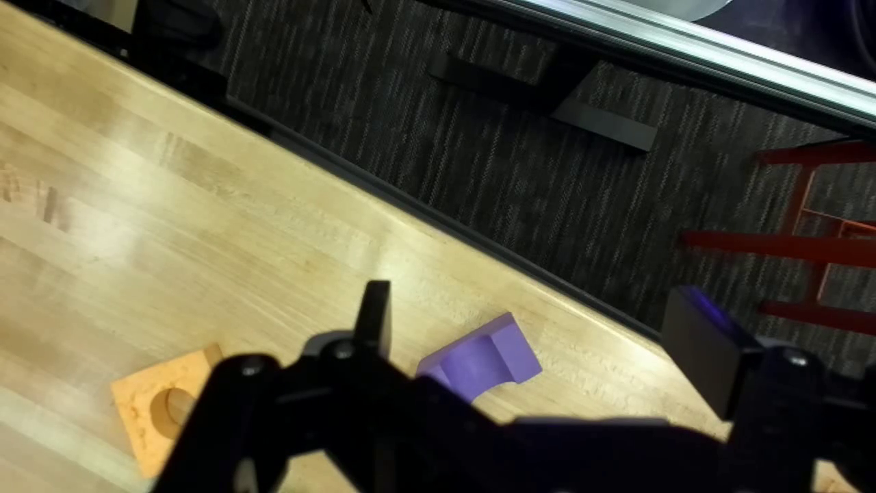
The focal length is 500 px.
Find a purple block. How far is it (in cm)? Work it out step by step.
Position in the image: (503, 346)
Edges: (461, 337), (489, 389)
Size in the image = sqrt((489 - 461)^2 + (389 - 337)^2) = 59 px
Real size: about 4.0 cm
Distance from the camera = focal length * real size / size in the image = 500 * 4.0 / 59 = 33.9 cm
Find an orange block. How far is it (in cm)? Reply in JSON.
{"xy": [139, 403], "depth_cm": 36.2}
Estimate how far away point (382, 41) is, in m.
1.333
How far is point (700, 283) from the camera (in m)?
1.330
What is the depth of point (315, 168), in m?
0.370
